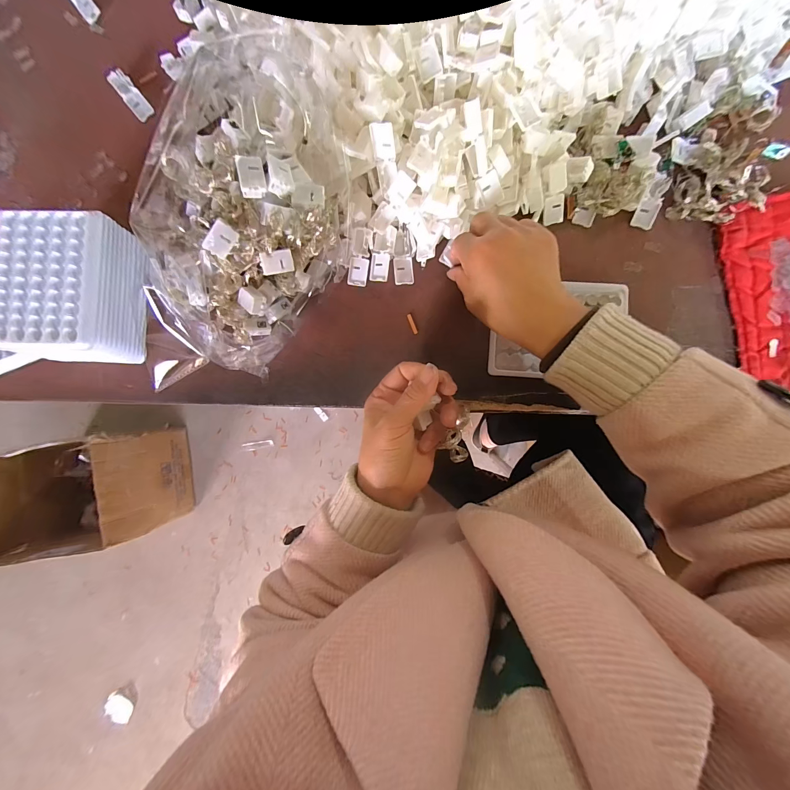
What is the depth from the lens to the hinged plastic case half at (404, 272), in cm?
34.9
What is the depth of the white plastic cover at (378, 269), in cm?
34.6
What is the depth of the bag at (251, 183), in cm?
31.2
